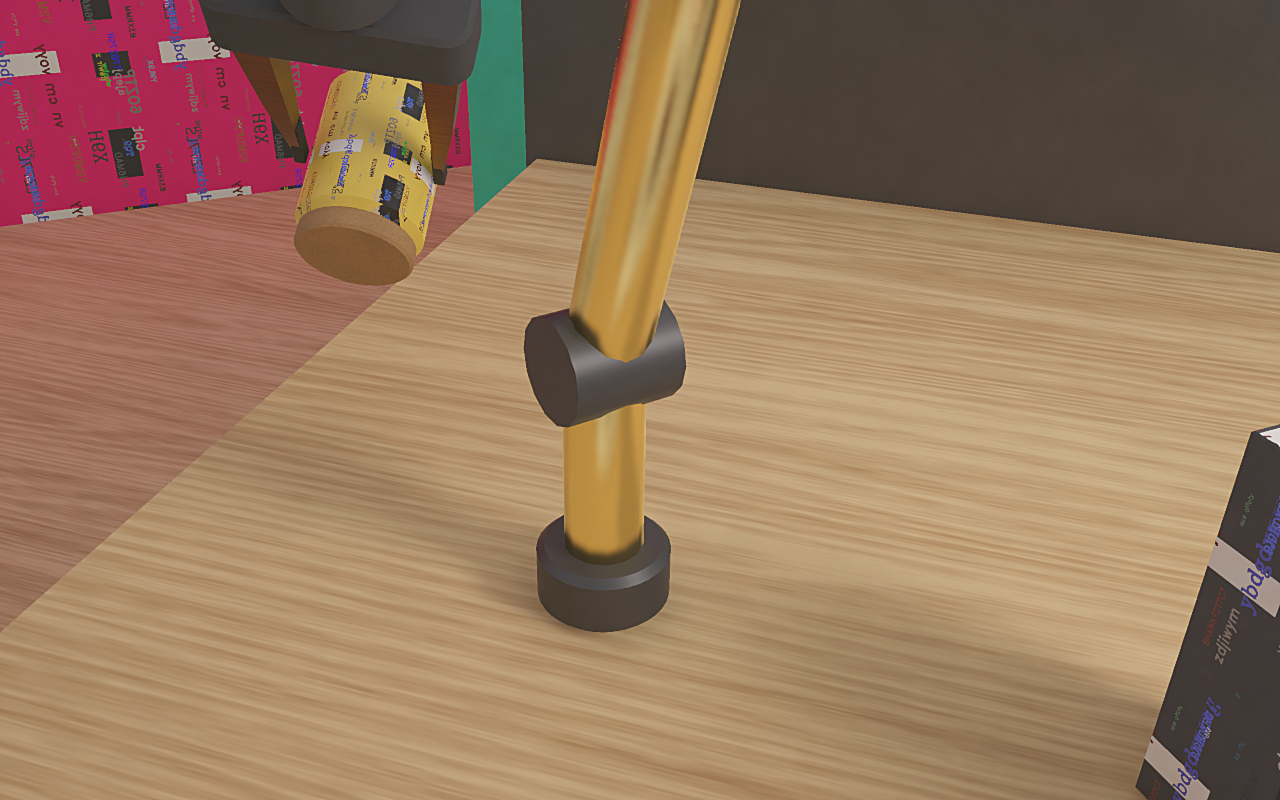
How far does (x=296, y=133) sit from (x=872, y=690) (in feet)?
1.566

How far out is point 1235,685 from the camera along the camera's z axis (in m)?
0.474

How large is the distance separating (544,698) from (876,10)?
28.10 inches

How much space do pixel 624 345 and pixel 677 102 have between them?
4.98 inches

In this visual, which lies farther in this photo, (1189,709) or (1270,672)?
(1189,709)

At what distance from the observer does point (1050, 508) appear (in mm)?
721

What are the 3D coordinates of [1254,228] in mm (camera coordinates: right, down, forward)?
(526, -147, 1044)

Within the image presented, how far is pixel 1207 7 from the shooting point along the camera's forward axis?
3.190ft

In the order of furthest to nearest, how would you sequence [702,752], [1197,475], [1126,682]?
[1197,475], [1126,682], [702,752]

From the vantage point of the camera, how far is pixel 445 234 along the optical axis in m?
2.831

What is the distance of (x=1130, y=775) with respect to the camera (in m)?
0.547

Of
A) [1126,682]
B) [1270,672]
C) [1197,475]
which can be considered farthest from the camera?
[1197,475]

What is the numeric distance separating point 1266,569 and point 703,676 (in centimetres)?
25.9

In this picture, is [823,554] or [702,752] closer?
[702,752]

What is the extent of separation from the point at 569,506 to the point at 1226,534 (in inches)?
11.60

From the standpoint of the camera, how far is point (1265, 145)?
1.009 metres

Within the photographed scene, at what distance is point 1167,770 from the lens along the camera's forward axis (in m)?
0.518

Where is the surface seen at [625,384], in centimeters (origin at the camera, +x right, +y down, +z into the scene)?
(-0.7, -0.7, 55.4)

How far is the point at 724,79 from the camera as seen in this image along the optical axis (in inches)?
44.09

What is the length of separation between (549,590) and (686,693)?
88 mm

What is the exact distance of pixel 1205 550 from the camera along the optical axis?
0.689 metres

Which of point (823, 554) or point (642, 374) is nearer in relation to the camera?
point (642, 374)

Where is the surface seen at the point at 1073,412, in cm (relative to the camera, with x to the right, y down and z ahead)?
(29.0, 0.8, 81.6)
